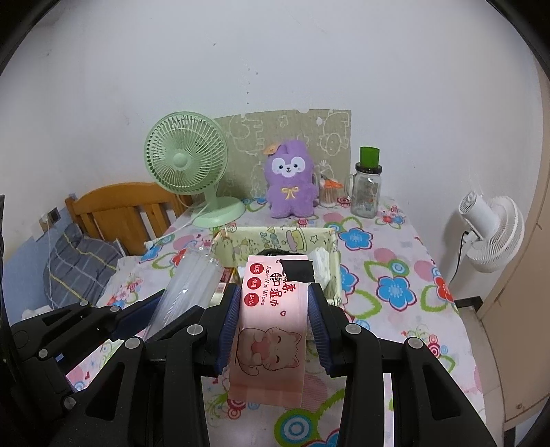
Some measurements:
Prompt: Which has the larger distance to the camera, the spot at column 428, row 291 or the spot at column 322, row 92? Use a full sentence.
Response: Of the two, the spot at column 428, row 291 and the spot at column 322, row 92, the farther is the spot at column 322, row 92.

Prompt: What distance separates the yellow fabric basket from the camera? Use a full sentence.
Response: The yellow fabric basket appears at a camera distance of 14in.

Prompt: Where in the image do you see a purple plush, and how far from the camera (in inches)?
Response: column 290, row 182, 21in

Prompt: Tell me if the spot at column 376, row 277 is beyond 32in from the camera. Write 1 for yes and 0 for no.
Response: 0

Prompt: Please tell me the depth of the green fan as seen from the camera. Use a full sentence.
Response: The green fan appears at a camera distance of 17in.

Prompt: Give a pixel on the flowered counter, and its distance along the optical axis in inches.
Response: column 388, row 268, 15in

